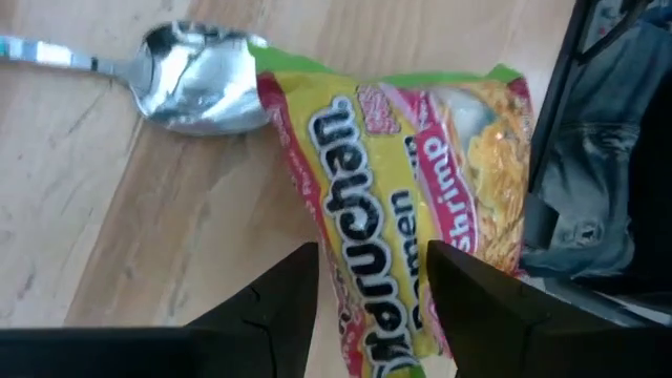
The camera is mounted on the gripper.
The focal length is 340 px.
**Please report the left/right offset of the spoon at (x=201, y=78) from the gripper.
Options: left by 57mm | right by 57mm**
left by 57mm

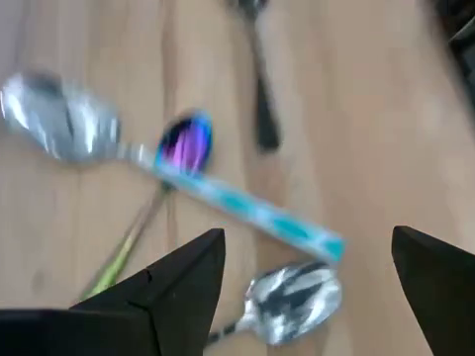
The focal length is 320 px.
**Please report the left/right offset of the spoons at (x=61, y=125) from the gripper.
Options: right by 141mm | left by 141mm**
left by 141mm

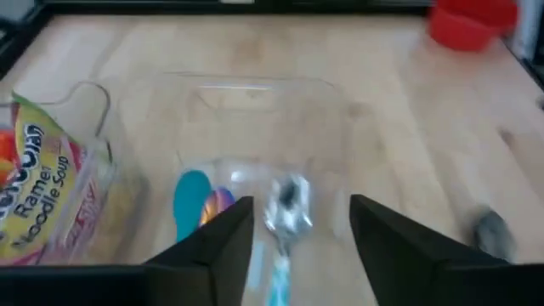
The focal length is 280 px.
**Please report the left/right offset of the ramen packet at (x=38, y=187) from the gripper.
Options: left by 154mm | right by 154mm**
left by 154mm

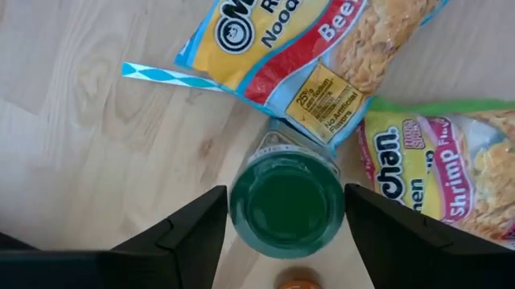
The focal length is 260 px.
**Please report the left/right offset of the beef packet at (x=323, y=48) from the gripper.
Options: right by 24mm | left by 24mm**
right by 24mm

